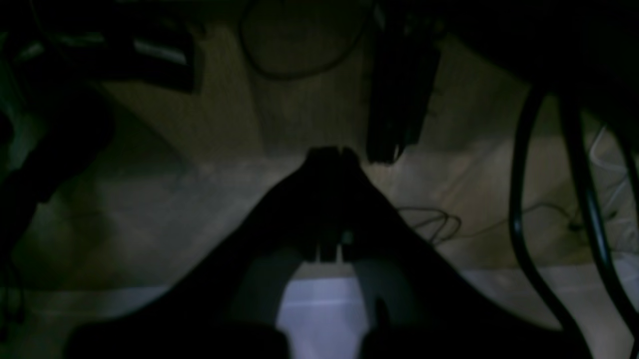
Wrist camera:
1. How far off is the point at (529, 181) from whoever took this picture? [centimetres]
91.0 centimetres.
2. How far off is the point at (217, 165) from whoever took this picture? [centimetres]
77.4 centimetres.
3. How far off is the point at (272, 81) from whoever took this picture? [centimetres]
62.0 centimetres.
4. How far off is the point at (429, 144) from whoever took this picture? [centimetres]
77.2 centimetres.
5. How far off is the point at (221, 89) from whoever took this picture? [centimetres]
63.0 centimetres.
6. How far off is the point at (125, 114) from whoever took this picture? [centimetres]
66.5 centimetres.
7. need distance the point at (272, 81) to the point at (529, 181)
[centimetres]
89.1 centimetres.
